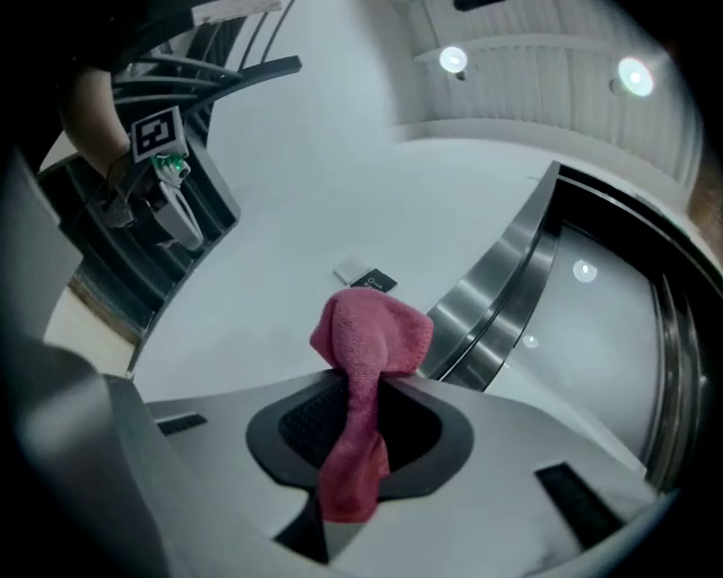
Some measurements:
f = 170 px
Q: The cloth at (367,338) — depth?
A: About 10.3 cm.
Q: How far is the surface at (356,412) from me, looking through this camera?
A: About 9.3 cm.
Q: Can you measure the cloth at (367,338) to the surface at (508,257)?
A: About 37.6 cm.
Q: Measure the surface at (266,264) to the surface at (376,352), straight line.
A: About 65.5 cm.
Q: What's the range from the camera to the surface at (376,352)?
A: About 10.1 cm.
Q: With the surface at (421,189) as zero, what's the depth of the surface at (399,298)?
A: About -32.5 cm.
